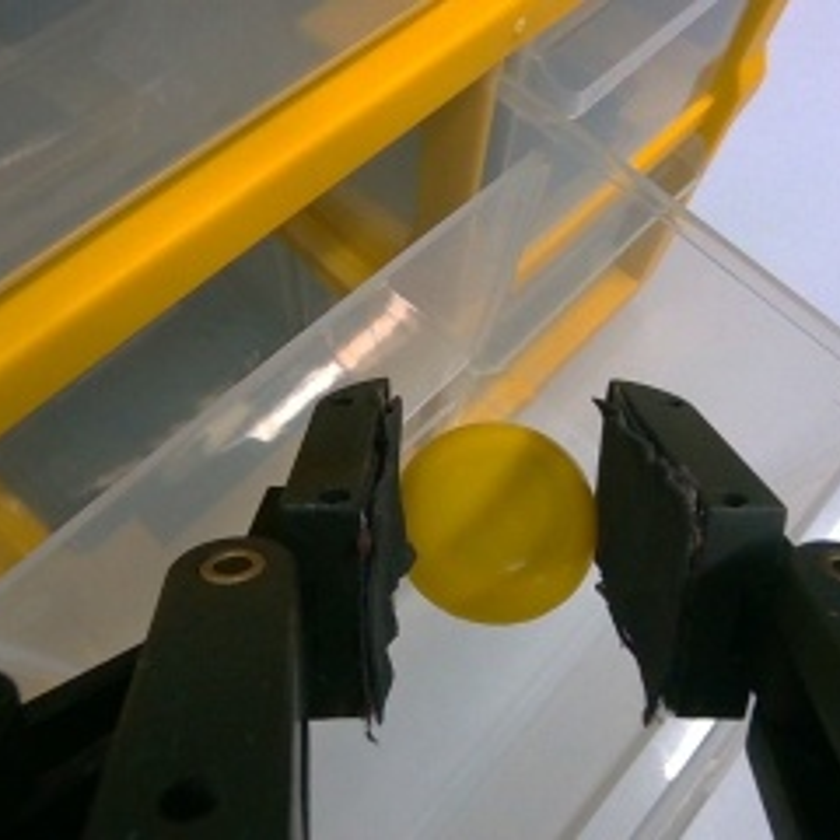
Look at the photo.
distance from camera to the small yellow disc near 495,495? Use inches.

3.5

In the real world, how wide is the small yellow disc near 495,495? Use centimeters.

2.3

